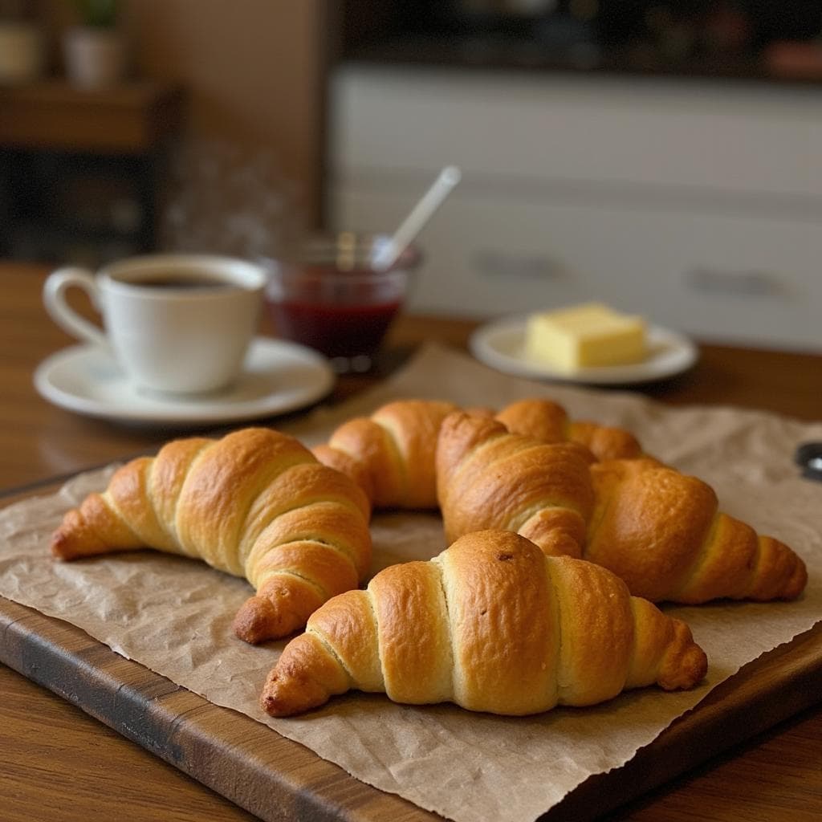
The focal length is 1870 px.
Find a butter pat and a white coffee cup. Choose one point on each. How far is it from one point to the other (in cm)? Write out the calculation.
Butter pat: at (585, 337), depth ≈ 96.1 cm
White coffee cup: at (168, 316), depth ≈ 88.6 cm
Gap in the image plane ≈ 20.5 cm
Depth gap = 96.1 − 88.6 = 7.5 cm
Distance = √(gap in the image plane² + depth gap²) = √(20.5² + 7.5²) = 21.8 cm
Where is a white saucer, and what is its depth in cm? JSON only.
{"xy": [242, 401], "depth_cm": 90.4}
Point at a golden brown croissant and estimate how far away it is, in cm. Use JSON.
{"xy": [484, 636], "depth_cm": 63.3}
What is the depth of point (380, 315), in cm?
97.0
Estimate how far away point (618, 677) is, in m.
0.639
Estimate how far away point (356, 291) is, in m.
0.971
